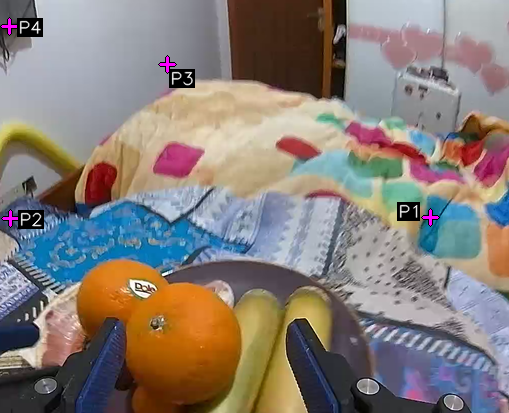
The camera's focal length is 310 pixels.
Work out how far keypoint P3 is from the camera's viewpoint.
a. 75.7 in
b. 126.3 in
a
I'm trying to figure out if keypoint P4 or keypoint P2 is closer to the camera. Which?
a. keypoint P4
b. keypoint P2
b
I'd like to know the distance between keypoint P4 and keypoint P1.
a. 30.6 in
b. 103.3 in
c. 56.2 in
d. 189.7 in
c
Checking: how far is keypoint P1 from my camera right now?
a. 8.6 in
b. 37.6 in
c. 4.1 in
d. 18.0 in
d
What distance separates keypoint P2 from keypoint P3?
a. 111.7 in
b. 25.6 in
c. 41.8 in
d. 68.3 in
d
